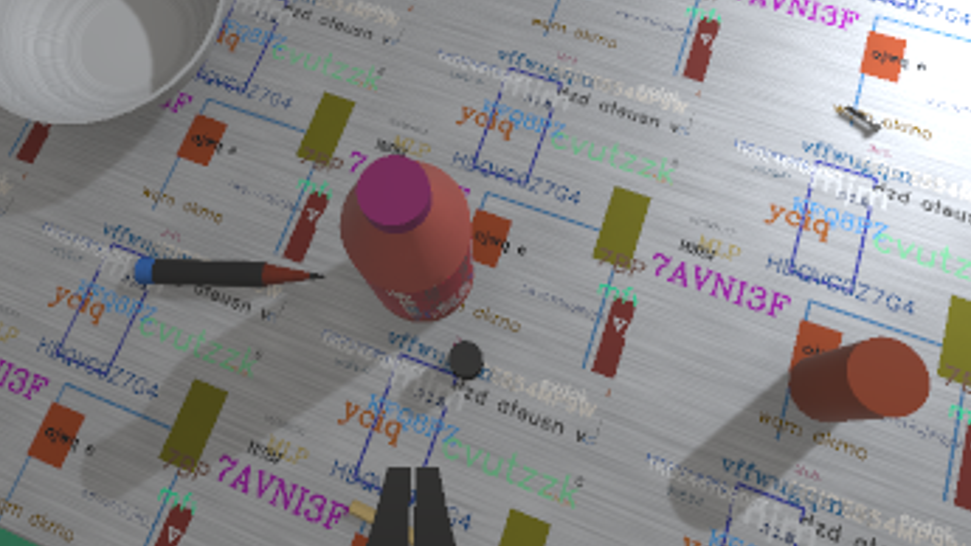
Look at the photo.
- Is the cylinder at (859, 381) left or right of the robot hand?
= right
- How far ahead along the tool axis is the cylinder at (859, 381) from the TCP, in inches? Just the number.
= 8.8
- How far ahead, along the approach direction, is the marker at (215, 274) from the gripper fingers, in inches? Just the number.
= 12.8
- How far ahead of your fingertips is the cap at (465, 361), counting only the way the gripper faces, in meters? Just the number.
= 0.284
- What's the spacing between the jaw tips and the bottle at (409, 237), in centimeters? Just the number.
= 20.2
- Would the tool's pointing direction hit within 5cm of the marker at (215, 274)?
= nope
